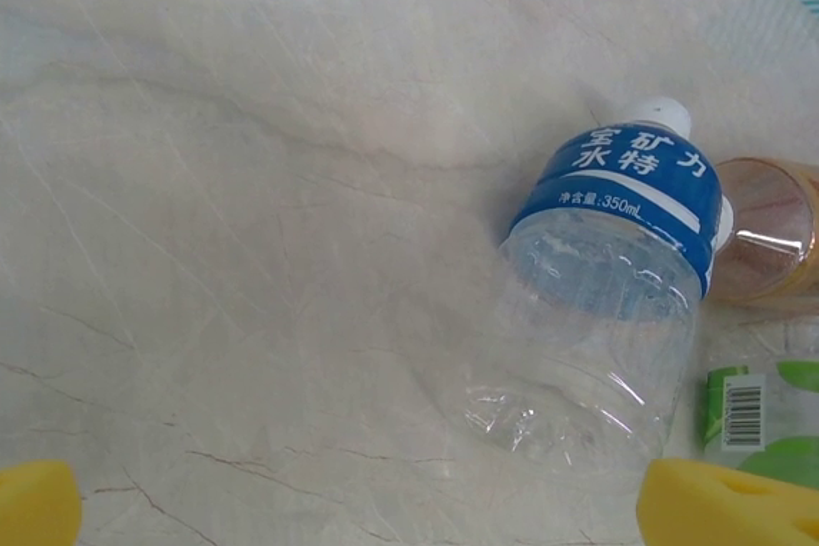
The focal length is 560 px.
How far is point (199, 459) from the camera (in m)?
0.151
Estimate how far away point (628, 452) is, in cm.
15.2
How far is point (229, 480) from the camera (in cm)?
15.4
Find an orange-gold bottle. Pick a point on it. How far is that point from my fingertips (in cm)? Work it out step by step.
Where the fingertips would meet: pixel (358, 490), depth ≈ 9.3 cm
Orange-gold bottle: pixel (762, 226), depth ≈ 23.0 cm
Ahead = object depth - fingertip depth = 23.0 - 9.3 = 13.7 cm
Right of the fingertips ≈ 16.9 cm
Down from the fingertips ≈ -5.6 cm
Straight-line distance = √(ahead² + right² + down²) = √(13.7² + 16.9² + (-5.6)²) = 22.5 cm
